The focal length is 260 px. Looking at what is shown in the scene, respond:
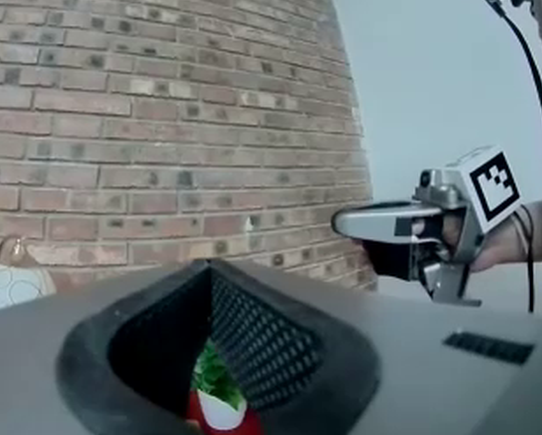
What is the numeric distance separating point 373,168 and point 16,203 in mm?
1132

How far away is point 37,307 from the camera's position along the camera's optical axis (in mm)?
63

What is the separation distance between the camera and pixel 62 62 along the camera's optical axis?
17.20 inches

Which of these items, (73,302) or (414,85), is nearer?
(73,302)

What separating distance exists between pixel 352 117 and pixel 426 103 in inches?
10.87

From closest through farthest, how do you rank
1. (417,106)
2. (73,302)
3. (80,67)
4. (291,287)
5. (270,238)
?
(73,302)
(291,287)
(80,67)
(270,238)
(417,106)

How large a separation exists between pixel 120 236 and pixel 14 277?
0.28 metres

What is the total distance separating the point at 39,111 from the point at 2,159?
14.2 centimetres

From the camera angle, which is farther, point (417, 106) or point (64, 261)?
point (417, 106)

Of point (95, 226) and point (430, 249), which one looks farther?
point (95, 226)

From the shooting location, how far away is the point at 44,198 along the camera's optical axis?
1.510ft

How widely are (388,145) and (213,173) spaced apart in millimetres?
672

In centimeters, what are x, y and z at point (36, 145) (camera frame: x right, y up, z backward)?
(-51.9, 12.7, -43.5)

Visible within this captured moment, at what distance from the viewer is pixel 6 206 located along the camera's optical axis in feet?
1.35

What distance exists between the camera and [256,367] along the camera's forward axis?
0.09 metres

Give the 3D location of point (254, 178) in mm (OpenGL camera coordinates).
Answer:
(-45, 107, -751)

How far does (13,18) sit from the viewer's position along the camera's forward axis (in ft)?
1.11

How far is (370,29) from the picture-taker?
2.952ft

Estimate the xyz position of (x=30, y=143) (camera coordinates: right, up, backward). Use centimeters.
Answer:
(-53.0, 12.9, -42.7)

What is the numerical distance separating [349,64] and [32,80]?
1.14 m

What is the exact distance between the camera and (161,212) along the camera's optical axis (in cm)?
61.1

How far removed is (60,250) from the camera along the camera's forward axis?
49.0 centimetres

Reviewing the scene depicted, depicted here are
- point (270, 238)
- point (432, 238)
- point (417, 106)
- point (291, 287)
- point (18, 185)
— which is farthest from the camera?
point (417, 106)
